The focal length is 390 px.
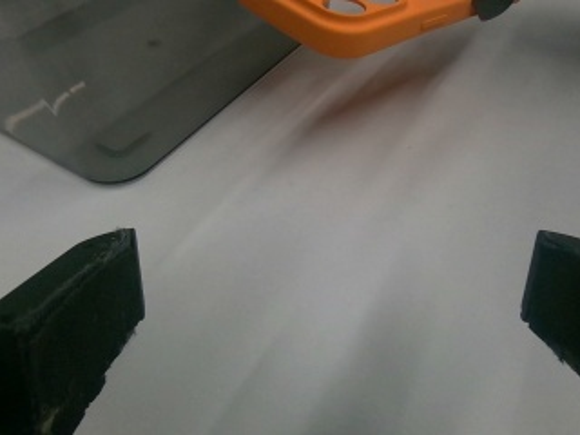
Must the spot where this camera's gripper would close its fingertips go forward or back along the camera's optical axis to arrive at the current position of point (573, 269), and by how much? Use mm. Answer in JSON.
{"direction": "back", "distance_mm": 43}

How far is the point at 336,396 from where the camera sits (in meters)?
0.138

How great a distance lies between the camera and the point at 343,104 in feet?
0.793

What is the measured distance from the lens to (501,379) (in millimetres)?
144

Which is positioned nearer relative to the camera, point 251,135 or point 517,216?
point 517,216

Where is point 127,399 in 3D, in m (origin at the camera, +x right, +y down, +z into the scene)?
(-0.055, 0.062, 0.134)

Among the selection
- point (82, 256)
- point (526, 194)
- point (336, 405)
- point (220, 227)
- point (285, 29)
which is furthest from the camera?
point (526, 194)

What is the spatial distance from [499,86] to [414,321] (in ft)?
0.638

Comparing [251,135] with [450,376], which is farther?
[251,135]

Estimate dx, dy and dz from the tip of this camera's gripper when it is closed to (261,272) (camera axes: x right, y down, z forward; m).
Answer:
(-0.023, 0.016, 0.053)

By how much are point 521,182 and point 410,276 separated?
94 mm

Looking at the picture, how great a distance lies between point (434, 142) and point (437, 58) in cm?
9.4

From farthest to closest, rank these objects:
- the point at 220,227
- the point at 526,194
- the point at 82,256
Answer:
the point at 526,194
the point at 220,227
the point at 82,256

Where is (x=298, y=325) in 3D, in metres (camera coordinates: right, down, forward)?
(0.003, 0.042, 0.153)

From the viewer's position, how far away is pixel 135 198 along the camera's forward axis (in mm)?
187

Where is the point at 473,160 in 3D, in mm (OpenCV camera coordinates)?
(103, -32, 217)

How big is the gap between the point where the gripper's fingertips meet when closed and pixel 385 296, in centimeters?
6.2

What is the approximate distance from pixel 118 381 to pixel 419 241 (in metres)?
0.135

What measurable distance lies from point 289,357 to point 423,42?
10.15 inches

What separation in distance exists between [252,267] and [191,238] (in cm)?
3.1

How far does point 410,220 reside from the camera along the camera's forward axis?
0.189 m

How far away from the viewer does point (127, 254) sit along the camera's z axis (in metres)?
0.081

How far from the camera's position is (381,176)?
20.5cm

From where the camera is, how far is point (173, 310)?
6.07 inches

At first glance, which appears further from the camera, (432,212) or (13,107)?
(13,107)

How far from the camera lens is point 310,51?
0.277 m

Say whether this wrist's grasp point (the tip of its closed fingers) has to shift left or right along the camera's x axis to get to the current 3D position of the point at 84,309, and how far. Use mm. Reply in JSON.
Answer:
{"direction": "left", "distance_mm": 47}
